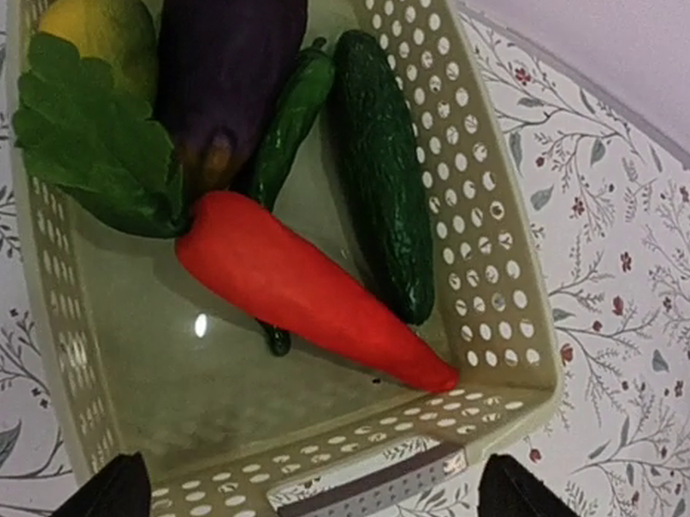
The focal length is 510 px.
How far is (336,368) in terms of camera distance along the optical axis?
0.264 metres

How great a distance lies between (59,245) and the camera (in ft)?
0.612

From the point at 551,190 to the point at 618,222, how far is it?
8.3cm

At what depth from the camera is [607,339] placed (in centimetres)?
35.7

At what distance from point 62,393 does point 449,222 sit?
20.1 cm

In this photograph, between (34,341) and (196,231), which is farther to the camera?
(34,341)

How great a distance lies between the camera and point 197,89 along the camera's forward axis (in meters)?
0.202

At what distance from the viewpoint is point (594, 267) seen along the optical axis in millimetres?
362

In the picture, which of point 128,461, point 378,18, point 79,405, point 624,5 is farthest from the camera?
point 624,5

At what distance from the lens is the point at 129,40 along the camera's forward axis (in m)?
0.181

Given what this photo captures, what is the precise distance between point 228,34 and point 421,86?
111 mm

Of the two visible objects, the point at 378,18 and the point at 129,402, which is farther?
the point at 378,18

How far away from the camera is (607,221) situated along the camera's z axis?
0.377 m

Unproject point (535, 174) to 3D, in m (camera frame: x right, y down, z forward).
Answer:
(0.140, -0.060, 0.349)

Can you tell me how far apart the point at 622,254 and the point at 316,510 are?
1.089 feet

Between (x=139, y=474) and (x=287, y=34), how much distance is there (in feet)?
0.658

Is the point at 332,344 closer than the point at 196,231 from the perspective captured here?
No

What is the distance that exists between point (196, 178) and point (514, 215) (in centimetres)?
14.6

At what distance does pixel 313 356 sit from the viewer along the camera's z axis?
26.0 cm

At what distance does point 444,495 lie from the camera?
284mm

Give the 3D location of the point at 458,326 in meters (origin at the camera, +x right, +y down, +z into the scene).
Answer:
(0.063, 0.038, 0.274)

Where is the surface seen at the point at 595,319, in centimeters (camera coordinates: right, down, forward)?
(19.2, 4.8, 35.4)

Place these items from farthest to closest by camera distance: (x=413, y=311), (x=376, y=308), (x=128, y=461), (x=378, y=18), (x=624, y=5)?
(x=624, y=5) → (x=378, y=18) → (x=413, y=311) → (x=376, y=308) → (x=128, y=461)
